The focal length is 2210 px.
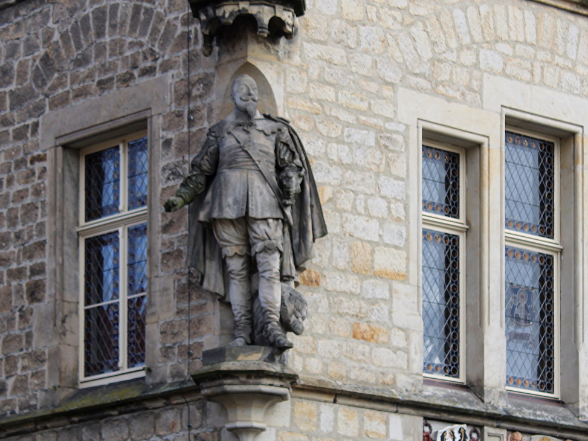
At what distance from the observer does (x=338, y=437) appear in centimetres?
1531

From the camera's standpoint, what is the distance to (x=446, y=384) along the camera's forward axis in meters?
16.4

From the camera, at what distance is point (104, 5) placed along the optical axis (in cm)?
1657

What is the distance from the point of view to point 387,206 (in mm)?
15988

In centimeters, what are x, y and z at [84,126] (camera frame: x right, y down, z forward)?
(-157, -71, 1659)

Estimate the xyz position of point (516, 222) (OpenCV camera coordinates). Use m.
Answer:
(1.73, 0.02, 17.23)

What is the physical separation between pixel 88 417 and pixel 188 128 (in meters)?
2.26

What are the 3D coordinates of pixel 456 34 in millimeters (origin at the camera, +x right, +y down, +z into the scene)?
(1228, -1404, 16699)

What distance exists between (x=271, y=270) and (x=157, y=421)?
1.53 m

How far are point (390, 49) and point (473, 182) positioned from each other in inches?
51.8

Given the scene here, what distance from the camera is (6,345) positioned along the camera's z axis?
17035 mm

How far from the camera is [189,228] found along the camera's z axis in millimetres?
15370

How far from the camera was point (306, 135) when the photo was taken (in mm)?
15496

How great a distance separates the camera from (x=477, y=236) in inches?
657

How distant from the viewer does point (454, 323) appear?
16.7 meters

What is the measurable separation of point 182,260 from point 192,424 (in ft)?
3.87

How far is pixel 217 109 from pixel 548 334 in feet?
11.7

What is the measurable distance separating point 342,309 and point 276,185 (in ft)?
3.63
